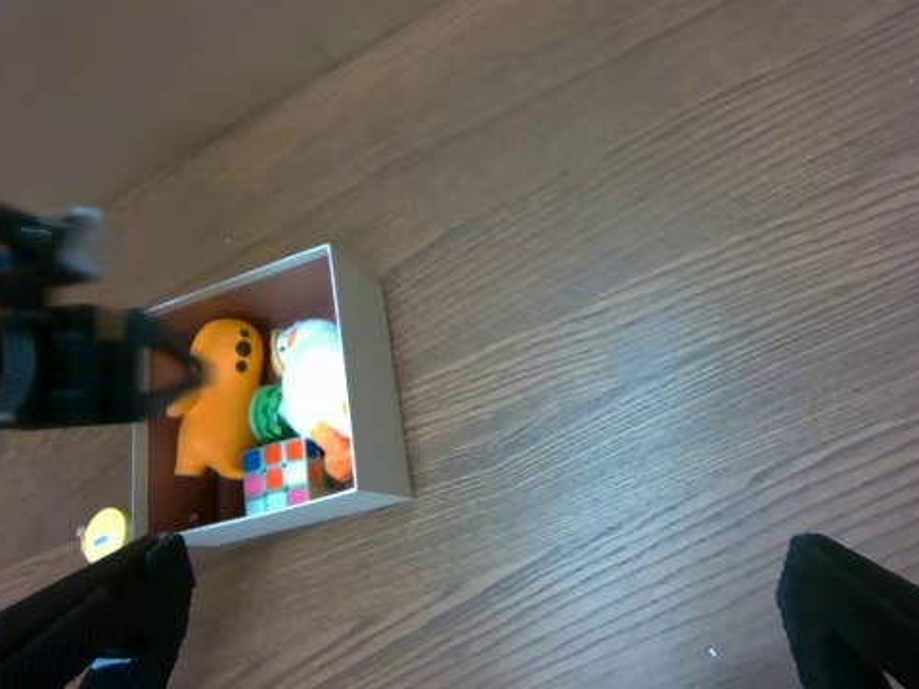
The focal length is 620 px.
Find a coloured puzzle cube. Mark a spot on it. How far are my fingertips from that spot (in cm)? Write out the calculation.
Where the fingertips would meet: at (473, 569), depth ≈ 9.5 cm
Coloured puzzle cube: at (282, 466), depth ≈ 47.3 cm
Forward = object depth - fingertip depth = 47.3 - 9.5 = 37.8 cm
Right of the fingertips ≈ -14.7 cm
Down from the fingertips ≈ 6.0 cm
Total distance = sqrt(forward^2 + right^2 + down^2) = sqrt(37.8^2 + (-14.7)^2 + 6.0^2) = 41.0 cm
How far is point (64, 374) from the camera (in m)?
0.339
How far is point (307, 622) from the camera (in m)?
0.492
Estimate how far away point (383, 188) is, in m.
0.595
